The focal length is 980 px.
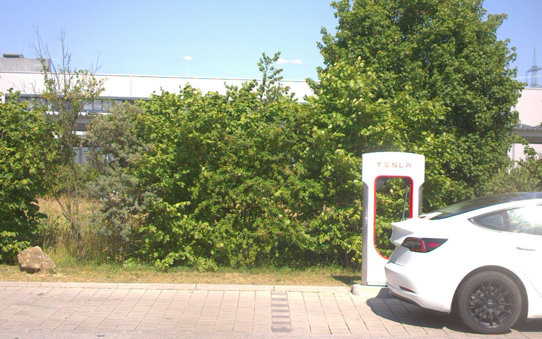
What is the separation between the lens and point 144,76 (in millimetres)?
75434

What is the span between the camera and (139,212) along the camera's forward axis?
15.3 meters

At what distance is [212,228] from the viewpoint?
14.5 m

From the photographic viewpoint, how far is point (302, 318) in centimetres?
1088

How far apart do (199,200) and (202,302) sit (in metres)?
3.78

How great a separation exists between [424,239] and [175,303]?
10.6 ft

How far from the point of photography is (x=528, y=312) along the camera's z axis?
10.00 m

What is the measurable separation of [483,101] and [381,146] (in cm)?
301

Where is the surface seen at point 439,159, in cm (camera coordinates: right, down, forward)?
(251, -14, 1461)

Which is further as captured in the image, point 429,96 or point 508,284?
point 429,96

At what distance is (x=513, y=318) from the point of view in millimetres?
10212

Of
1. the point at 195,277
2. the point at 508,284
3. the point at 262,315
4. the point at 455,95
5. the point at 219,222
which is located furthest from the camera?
the point at 455,95

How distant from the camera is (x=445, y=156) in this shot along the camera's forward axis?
14744mm

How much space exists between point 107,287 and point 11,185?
2.71m

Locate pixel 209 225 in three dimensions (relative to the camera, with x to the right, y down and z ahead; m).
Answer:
(-0.91, 0.82, 14.49)

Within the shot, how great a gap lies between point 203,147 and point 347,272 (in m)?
2.83

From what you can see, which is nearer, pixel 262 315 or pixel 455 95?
pixel 262 315

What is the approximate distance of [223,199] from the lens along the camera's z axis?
47.9 ft

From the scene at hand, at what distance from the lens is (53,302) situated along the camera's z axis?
1159 cm

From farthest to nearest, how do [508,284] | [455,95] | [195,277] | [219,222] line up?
[455,95] → [219,222] → [195,277] → [508,284]

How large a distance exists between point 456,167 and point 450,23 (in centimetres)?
248

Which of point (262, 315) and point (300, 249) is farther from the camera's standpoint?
point (300, 249)

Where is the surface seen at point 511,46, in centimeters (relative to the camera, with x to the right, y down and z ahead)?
(453, -229, 1847)
